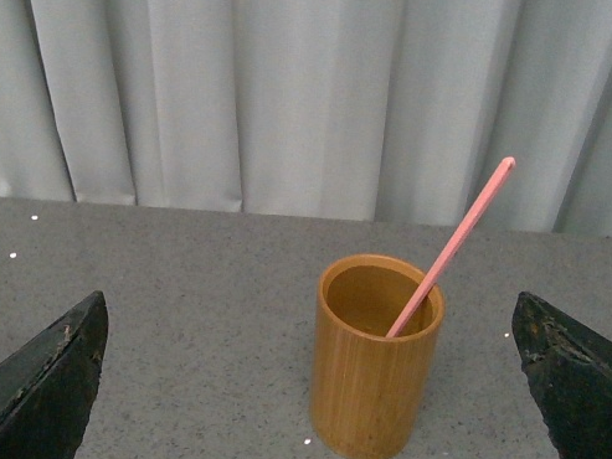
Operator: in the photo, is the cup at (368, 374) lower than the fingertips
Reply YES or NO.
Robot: YES
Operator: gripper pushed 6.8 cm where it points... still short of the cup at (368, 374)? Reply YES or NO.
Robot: YES
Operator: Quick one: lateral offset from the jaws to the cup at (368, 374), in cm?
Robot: Right by 6.0 cm
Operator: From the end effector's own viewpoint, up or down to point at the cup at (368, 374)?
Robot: Down
